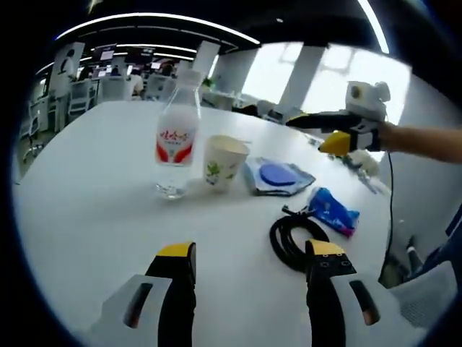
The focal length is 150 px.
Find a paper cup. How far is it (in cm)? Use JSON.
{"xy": [227, 152], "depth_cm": 21.5}
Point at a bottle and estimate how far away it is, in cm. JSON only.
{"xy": [177, 129], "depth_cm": 15.4}
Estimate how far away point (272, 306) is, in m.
0.122
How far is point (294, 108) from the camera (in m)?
2.129
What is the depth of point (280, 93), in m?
3.081
